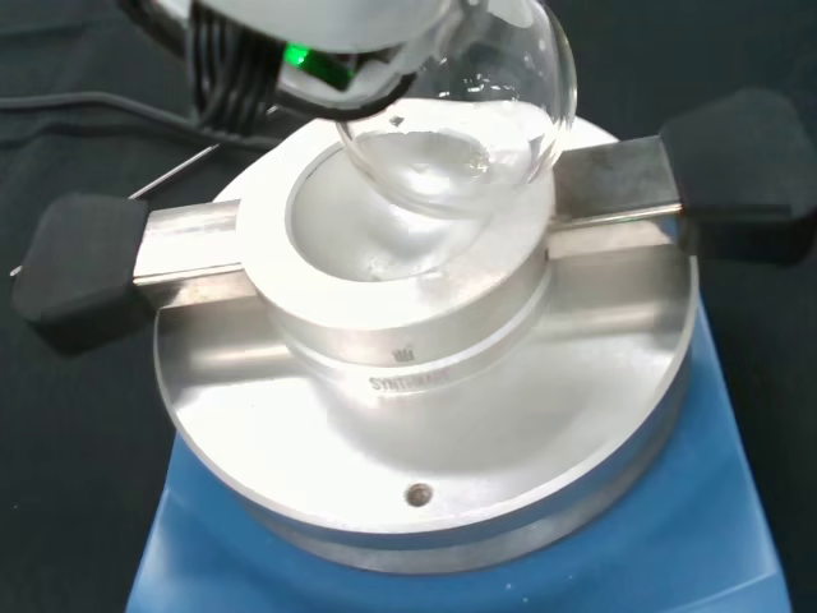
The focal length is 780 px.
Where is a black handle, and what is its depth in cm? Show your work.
Pixel: (742, 153)
Endpoints: (729, 97), (761, 261)
Size in the image = sqrt((761 - 729)^2 + (261 - 97)^2) = 167 px
Physical size ≈ 4.2 cm
Depth = focal length * physical size / size in the image = 780 * 4.2 / 167 = 19.6 cm
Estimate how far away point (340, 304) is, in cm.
17.8
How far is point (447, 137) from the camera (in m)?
0.168
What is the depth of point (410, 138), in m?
0.169
